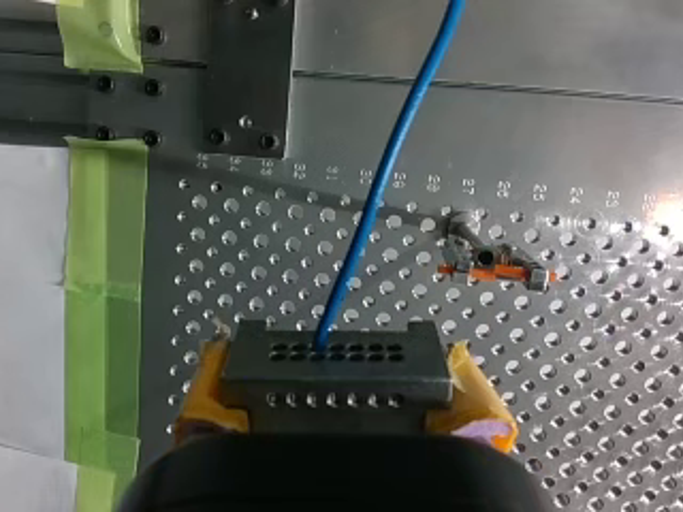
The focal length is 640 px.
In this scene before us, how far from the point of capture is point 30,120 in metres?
0.405

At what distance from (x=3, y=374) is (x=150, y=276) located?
0.127 m

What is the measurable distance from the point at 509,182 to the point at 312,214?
11.6 cm

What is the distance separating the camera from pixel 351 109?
1.237 feet

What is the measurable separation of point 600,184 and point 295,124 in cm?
17.8

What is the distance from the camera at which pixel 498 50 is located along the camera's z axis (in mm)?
364

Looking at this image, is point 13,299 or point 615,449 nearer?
point 615,449

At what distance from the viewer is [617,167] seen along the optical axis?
0.367m

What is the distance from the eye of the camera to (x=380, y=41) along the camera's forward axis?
0.370 meters

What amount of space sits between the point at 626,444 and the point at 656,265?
0.109 m

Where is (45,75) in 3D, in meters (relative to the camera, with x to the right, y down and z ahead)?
(-0.183, -0.112, 0.400)

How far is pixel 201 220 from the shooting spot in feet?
1.296

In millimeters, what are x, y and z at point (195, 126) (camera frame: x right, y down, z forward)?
(-88, -77, 387)

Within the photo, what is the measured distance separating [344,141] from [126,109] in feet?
0.439

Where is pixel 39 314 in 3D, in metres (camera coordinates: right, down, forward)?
(-0.197, 0.038, 0.416)

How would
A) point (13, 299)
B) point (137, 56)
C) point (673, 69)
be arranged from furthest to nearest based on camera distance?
point (13, 299) > point (137, 56) > point (673, 69)

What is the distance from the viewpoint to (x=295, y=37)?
374mm

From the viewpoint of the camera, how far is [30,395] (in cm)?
42.5

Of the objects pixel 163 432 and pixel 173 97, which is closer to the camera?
pixel 173 97

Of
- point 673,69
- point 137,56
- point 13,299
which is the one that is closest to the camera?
point 673,69

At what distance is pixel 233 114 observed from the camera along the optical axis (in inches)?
14.95
